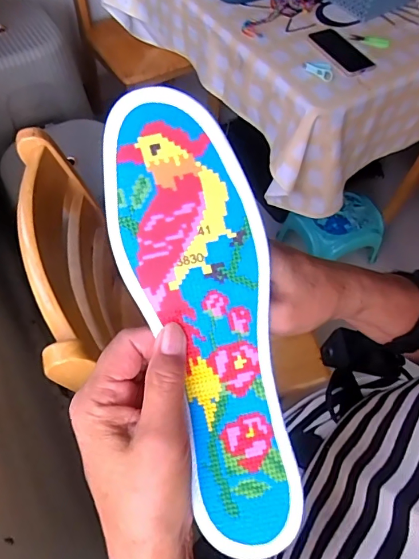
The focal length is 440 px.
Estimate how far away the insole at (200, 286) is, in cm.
23.1
